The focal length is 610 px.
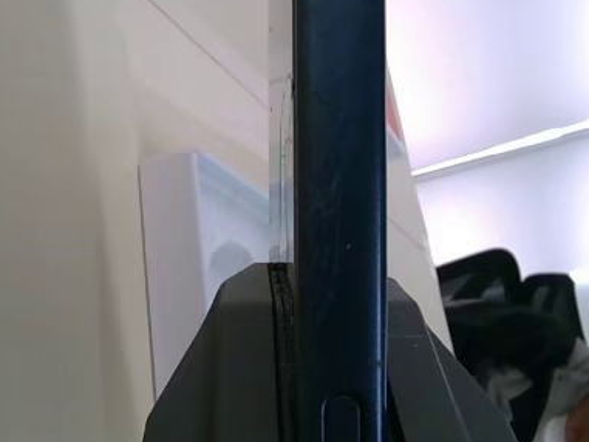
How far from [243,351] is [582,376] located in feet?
4.012

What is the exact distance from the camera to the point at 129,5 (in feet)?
0.763

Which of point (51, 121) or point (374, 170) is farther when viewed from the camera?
point (51, 121)

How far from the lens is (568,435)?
3.686ft

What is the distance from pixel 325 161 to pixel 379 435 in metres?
0.028

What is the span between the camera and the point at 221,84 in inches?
11.95

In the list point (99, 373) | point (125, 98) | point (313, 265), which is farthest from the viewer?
point (125, 98)

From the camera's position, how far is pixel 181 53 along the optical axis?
0.268 metres

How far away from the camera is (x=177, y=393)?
68 millimetres

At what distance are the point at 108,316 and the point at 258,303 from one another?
0.105m

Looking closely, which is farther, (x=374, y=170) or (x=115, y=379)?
(x=115, y=379)

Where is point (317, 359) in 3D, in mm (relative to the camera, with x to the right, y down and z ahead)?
(2, 14, 60)

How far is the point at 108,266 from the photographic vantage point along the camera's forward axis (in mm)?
177

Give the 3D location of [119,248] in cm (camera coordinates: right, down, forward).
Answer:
(-5.4, 0.8, 18.5)

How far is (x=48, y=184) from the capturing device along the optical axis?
0.162m

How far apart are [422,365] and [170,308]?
14.0 cm

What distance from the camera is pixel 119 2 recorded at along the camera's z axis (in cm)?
22.7

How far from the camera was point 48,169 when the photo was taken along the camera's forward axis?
0.163m

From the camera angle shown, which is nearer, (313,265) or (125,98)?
(313,265)

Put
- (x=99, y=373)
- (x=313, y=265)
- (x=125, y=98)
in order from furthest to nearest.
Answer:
(x=125, y=98)
(x=99, y=373)
(x=313, y=265)

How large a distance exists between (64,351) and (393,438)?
0.109 metres

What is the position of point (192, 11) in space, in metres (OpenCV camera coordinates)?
(-0.050, -0.101, 0.293)
